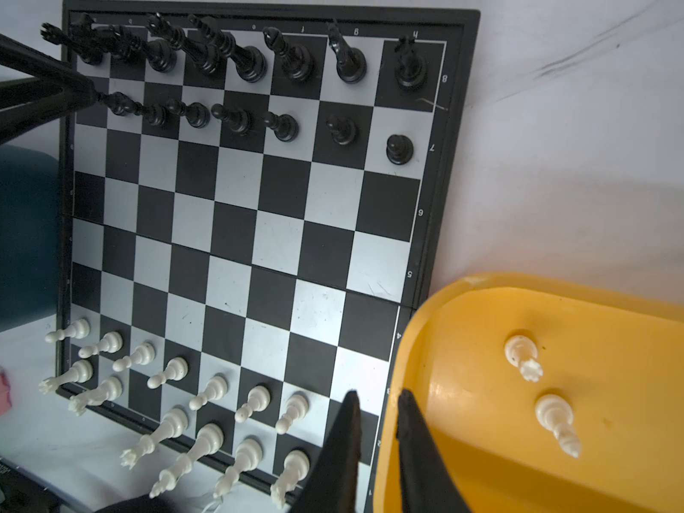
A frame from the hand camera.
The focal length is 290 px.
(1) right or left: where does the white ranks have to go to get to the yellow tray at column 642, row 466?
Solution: right
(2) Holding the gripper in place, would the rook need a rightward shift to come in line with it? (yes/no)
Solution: No.
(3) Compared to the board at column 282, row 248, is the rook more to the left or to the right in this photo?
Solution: right
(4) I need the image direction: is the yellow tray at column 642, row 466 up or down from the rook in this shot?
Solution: down
